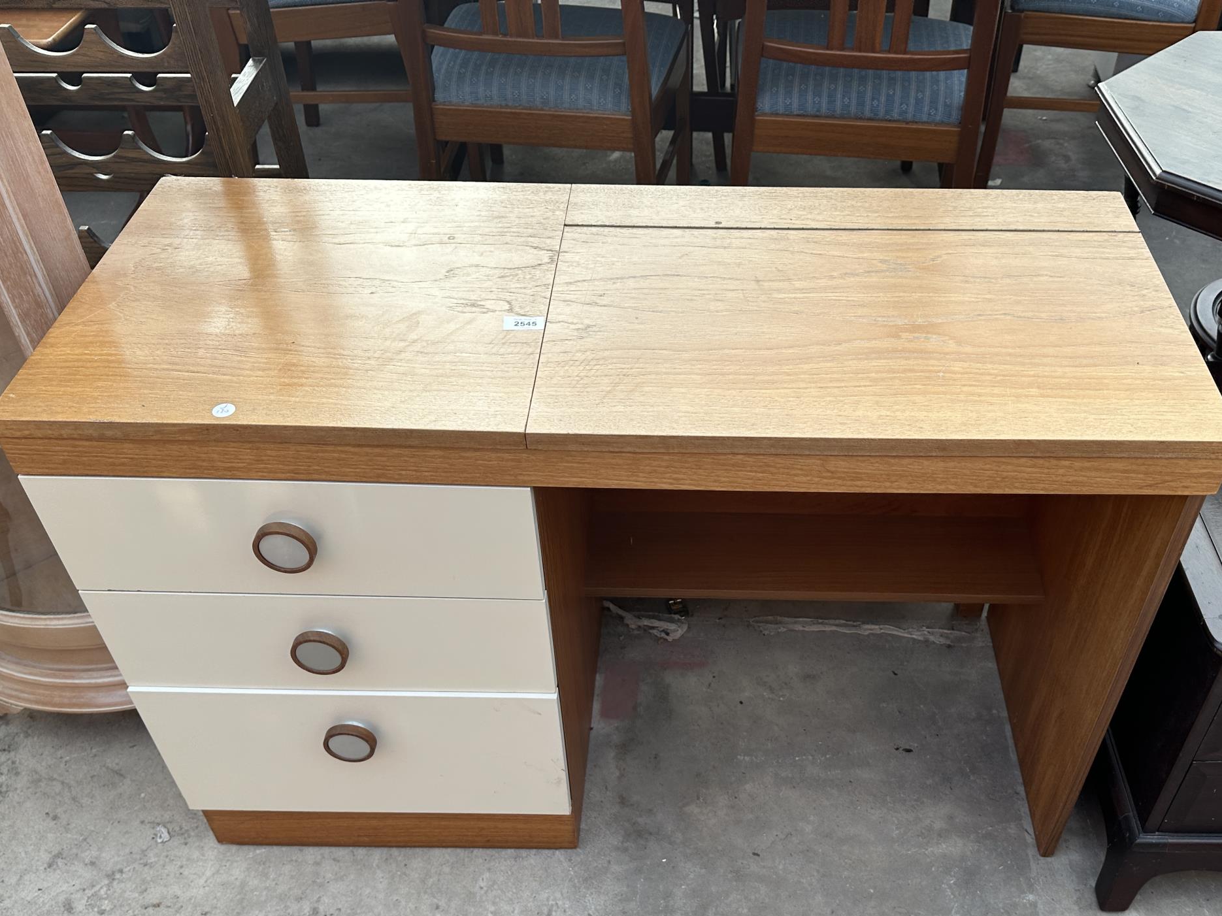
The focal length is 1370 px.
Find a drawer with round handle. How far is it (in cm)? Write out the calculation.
Location: (291, 536)
Opposite edges: (46, 526), (536, 546)
Size in the image = √((536 − 46)² + (546 − 526)²) = 490 px
Real size ≈ 49.1 cm
Depth = focal length × real size ÷ size in the image = 1370 × 49.1 ÷ 490 = 137.3 cm
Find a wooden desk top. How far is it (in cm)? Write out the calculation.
Location: (627, 325)
Opposite edges: (48, 335), (1185, 335)
Size in the image = 1185 − 48 = 1137 px
Real size ≈ 115.0 cm
Depth = focal length × real size ÷ size in the image = 1370 × 115.0 ÷ 1137 = 138.6 cm
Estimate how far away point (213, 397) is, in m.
1.29
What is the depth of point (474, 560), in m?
1.40
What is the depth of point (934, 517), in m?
1.84
